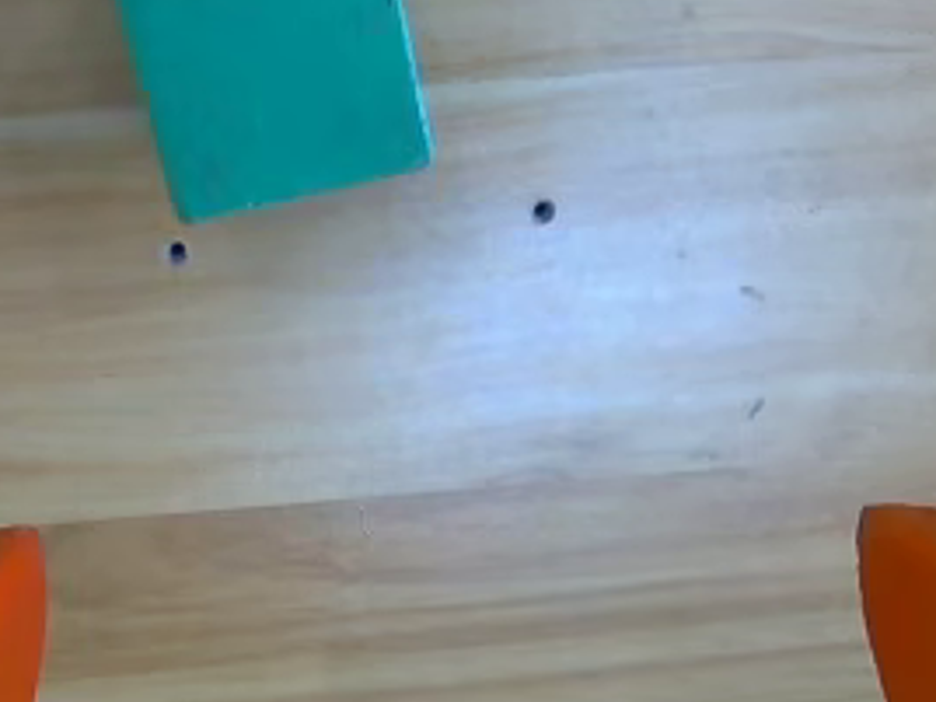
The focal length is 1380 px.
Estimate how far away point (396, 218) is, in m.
0.251
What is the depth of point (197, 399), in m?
0.263
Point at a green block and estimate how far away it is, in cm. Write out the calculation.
Position in the image: (270, 43)
Opposite edges: (145, 88), (407, 25)
Apparent size = √((407 − 145)² + (88 − 25)²) = 269 px
Actual size ≈ 3.9 cm
Depth = focal length × actual size / apparent size = 1380 × 3.9 / 269 = 20.0 cm
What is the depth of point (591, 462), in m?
0.272
